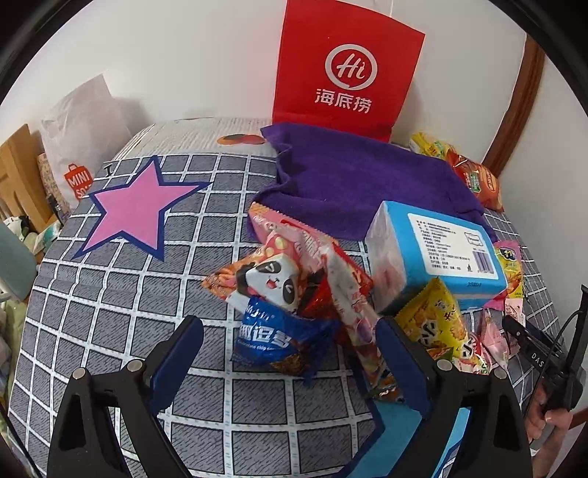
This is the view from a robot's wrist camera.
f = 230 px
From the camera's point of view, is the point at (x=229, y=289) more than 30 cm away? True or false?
False

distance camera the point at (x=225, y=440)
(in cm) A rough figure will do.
11 cm

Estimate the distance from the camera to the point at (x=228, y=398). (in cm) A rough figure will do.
13 cm

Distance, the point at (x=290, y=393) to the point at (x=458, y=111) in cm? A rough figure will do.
70 cm

